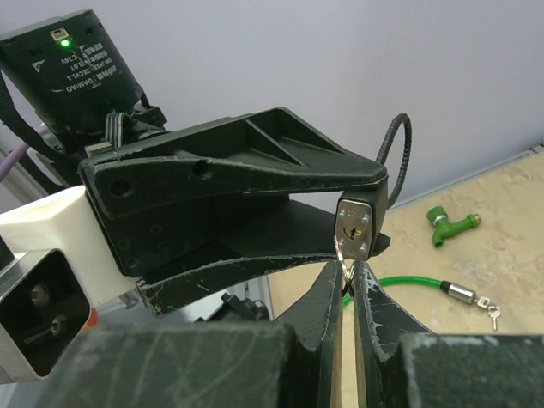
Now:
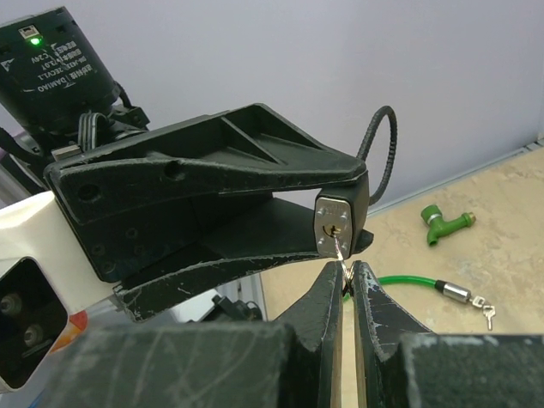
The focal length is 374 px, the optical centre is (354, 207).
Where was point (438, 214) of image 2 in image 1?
[443, 215]
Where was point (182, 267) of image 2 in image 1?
[203, 264]
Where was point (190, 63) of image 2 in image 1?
[201, 65]
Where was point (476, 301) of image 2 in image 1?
[481, 302]
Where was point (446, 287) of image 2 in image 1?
[451, 287]
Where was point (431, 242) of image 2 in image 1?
[436, 243]
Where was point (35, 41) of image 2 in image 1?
[65, 43]
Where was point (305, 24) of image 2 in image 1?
[314, 27]
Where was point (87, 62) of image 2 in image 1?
[112, 63]
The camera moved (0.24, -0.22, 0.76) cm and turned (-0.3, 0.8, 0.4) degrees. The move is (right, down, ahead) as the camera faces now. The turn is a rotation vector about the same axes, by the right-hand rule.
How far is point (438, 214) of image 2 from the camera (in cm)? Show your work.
Match in image 1: (443, 215)
Lens distortion: small
Corrected for the turn = (443, 215) rotated by (0.3, -0.8, -0.4) degrees = (438, 212)
Disparity in y = 212 − 214 = -2 px, too small to triangulate
Depth ≈ 73.0 cm
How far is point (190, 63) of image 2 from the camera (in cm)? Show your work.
Match in image 1: (201, 65)
Lens distortion: small
Corrected for the turn = (201, 65) rotated by (0.3, -0.8, -0.4) degrees = (194, 63)
Disparity in x = 194 − 190 = 4 px, too small to triangulate
Depth ≈ 60.9 cm
